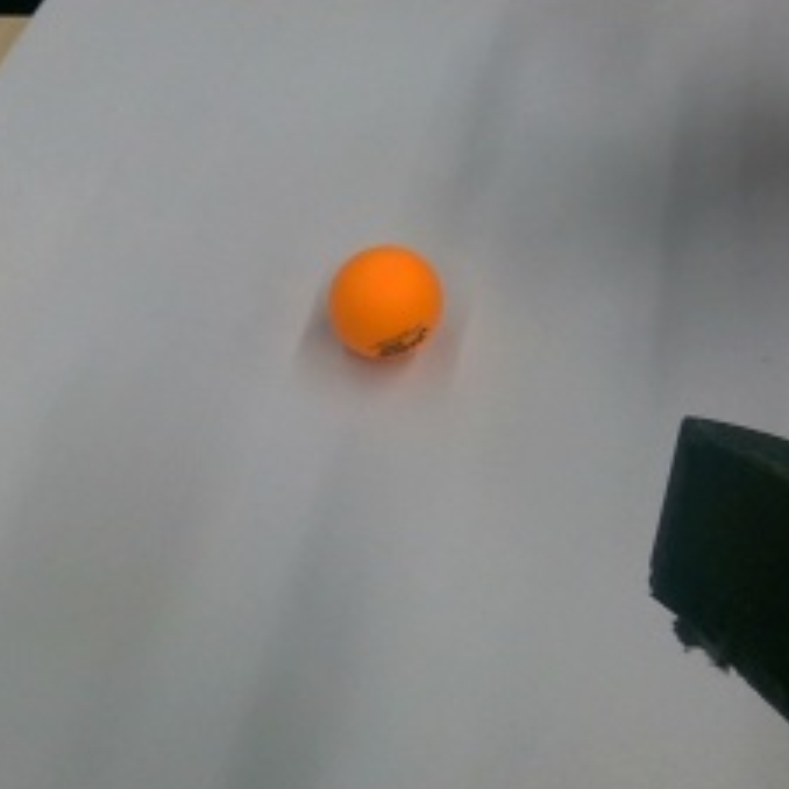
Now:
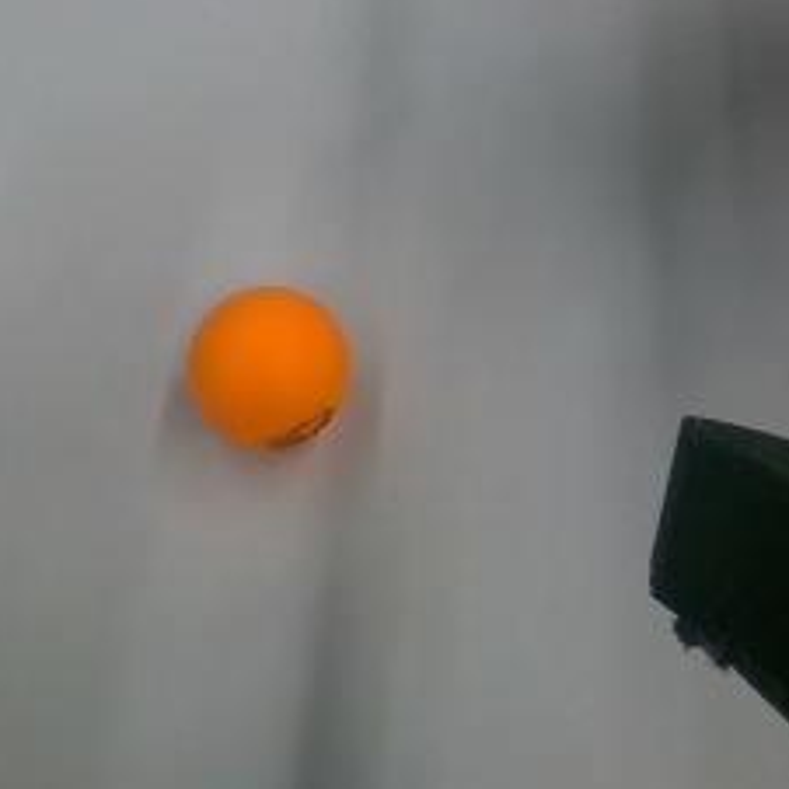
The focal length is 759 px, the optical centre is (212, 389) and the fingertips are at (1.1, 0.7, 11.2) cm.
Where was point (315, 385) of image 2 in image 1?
[416, 309]
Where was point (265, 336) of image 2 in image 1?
[384, 274]
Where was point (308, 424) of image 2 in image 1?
[408, 334]
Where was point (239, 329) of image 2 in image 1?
[366, 270]
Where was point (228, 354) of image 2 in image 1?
[357, 285]
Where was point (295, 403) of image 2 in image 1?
[399, 319]
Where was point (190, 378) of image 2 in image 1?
[329, 301]
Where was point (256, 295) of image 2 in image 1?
[381, 249]
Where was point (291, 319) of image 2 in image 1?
[403, 265]
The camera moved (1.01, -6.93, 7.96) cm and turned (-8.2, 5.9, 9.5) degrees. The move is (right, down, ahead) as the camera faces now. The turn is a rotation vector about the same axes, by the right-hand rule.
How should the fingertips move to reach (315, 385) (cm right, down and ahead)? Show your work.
Match in image 1: (416, 309)
Lens distortion: small
Without the rotation = (416, 309) rotated by (8.2, -5.9, -9.5) degrees = (314, 173)
Disparity in y = 173 - 385 = -212 px
Pixels from centre = 173 - 389 = -216 px
Depth = (focal length * move down - pixels from centre * move ahead) / disparity = (759 * (-6.93) - (-216) * 7.96) / (-212) = (-5259.87 - (-1719.36)) / (-212) = -3540.51 / (-212) = 16.7 cm
Right of the camera = (x - centre x) * depth / focal length = (315 - 212) * 16.7 / 759 = 2.3 cm
Down from the camera = (y - centre y) * depth / focal length = (385 - 389) * 16.7 / 759 = -0.1 cm
Offset = (right, down, depth) - fingertips = (2.3, -0.1, 16.7) - (1.1, 0.7, 11.2) = (1.2, -0.8, 5.5) cm
Between the fingers? no
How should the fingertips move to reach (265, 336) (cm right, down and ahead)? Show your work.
Match in image 1: (384, 274)
Lens distortion: small
Without the rotation = (384, 274) rotated by (8.2, -5.9, -9.5) degrees = (278, 142)
Disparity in y = 142 - 336 = -194 px
Pixels from centre = 142 - 389 = -247 px
Depth = (focal length * move down - pixels from centre * move ahead) / disparity = (759 * (-6.93) - (-247) * 7.96) / (-194) = (-5259.87 - (-1966.12)) / (-194) = -3293.75 / (-194) = 17.0 cm
Right of the camera = (x - centre x) * depth / focal length = (265 - 212) * 17.0 / 759 = 1.2 cm
Down from the camera = (y - centre y) * depth / focal length = (336 - 389) * 17.0 / 759 = -1.2 cm
Offset = (right, down, depth) - fingertips = (1.2, -1.2, 17.0) - (1.1, 0.7, 11.2) = (0.1, -1.9, 5.8) cm
Between the fingers? no
